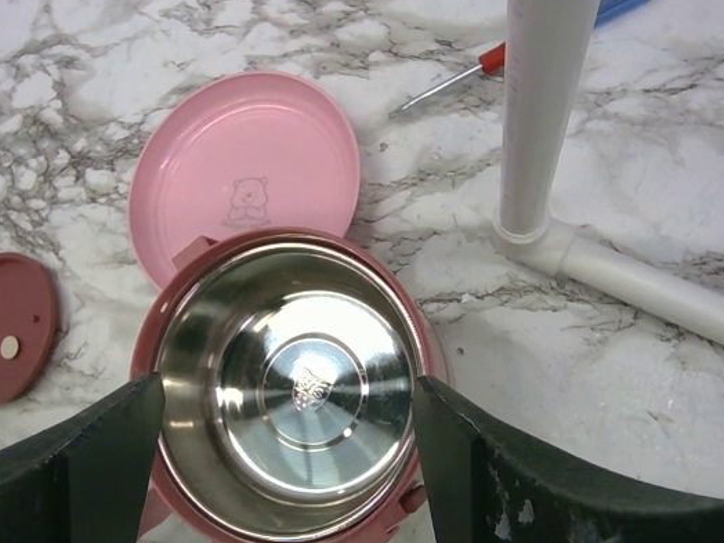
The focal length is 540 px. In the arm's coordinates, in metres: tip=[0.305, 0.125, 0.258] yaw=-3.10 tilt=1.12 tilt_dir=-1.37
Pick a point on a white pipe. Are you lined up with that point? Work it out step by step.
White pipe: pixel (553, 15)
Going straight down, the gripper lands at: (384, 411)
Offset right in the picture ≈ 0.079 m
Offset up in the picture ≈ 0.100 m
Picture right, in the arm's axes = (cos(yaw), sin(yaw)) = (cos(-3.10), sin(-3.10)) = (-0.999, -0.042)
Picture up, in the arm's axes = (-sin(yaw), cos(yaw)) = (0.042, -0.999)
Move = offset right × picture right + offset up × picture up = 0.079 × (-0.999, -0.042) + 0.100 × (0.042, -0.999) = (-0.075, -0.103) m
Goal = tip + move = (0.305, 0.125) + (-0.075, -0.103) = (0.230, 0.022) m
Distance to move = √((-0.075)² + (-0.103)²) = 0.127 m
Lined up (within 0.02 m)? 0.127 ≥ 0.02, so no
